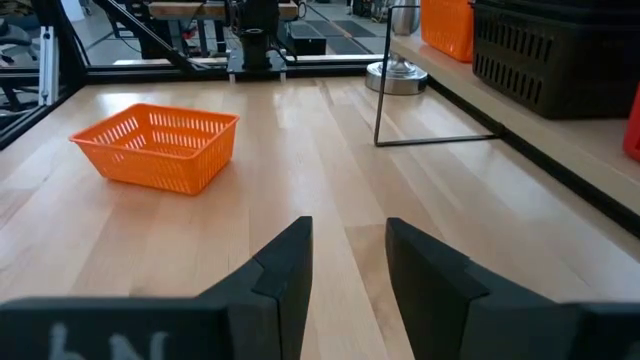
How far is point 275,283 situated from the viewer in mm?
63

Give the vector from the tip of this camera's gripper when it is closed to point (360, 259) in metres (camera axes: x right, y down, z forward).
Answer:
(0.027, 0.054, 0.188)

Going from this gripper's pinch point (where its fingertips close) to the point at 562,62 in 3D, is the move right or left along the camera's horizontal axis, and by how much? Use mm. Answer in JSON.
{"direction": "right", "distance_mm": 124}

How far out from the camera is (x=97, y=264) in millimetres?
284

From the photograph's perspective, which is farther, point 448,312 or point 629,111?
point 629,111

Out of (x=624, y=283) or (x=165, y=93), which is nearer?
(x=624, y=283)

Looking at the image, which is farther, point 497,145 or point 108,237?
point 497,145

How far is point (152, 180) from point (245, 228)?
0.131m

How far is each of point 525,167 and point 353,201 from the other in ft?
0.853

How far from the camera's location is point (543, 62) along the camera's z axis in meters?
0.187

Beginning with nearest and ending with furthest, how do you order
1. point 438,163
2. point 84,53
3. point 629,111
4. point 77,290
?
1. point 629,111
2. point 77,290
3. point 438,163
4. point 84,53

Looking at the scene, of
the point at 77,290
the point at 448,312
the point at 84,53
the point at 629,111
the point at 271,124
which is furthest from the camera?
the point at 84,53

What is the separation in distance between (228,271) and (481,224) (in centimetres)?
26.0

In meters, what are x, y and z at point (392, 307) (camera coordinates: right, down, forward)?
(0.058, 0.100, 0.256)

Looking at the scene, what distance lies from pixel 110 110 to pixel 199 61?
221mm

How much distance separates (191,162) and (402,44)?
26.9cm

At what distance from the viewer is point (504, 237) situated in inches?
12.84

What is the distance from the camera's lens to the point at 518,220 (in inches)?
13.75

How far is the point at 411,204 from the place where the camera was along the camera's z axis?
0.369 m

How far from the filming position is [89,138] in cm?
36.9

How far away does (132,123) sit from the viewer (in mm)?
424

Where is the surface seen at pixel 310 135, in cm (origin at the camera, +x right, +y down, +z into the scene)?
(-1.4, -7.1, 50.8)

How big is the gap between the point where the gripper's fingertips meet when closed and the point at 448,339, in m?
0.049

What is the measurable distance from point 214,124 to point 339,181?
6.93 inches

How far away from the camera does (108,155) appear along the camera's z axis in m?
0.356

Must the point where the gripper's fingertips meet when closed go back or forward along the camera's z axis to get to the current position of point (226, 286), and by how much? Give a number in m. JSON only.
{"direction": "back", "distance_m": 0.047}

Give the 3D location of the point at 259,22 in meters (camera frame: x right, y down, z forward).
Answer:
(-0.116, -0.306, 0.623)
